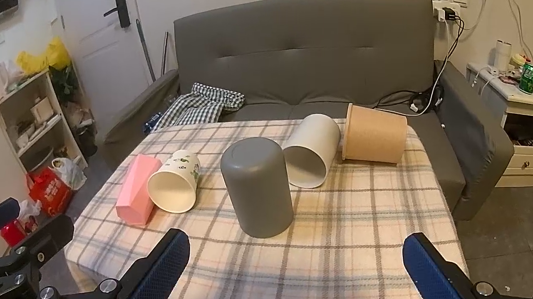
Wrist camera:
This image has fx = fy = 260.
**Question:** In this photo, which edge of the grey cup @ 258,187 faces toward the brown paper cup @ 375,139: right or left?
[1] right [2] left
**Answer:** 1

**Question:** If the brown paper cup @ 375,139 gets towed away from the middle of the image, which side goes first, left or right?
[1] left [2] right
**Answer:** 2

